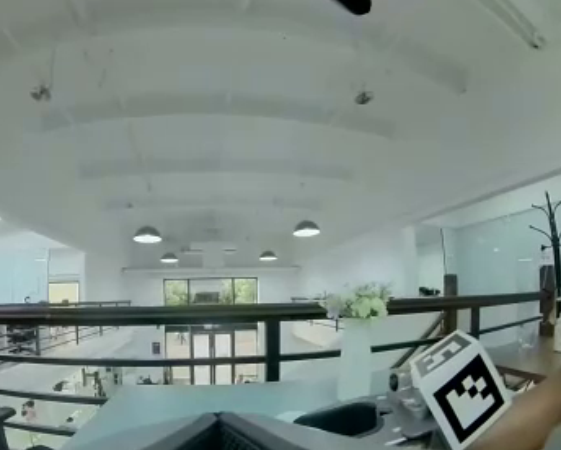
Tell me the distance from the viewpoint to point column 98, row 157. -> 3.70 m
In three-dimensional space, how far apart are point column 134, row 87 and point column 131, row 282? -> 5.12 m
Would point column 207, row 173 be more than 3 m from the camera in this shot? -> yes
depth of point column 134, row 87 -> 2.75 m
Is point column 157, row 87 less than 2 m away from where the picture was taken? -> no
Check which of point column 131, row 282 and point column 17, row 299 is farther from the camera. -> point column 131, row 282
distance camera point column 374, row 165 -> 4.99 m
